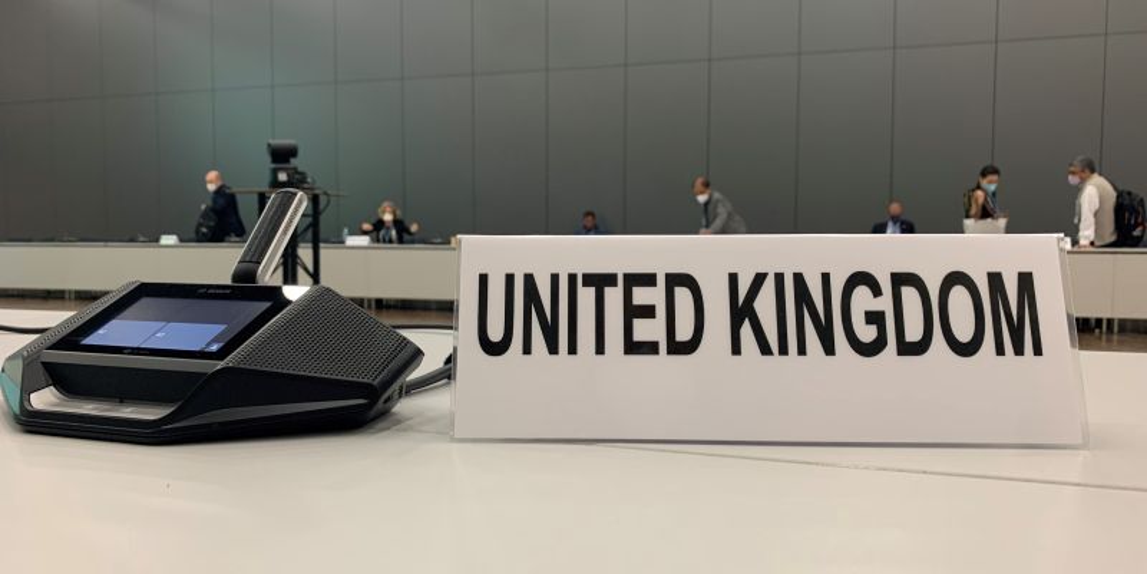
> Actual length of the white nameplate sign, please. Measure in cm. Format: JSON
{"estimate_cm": 30.2}
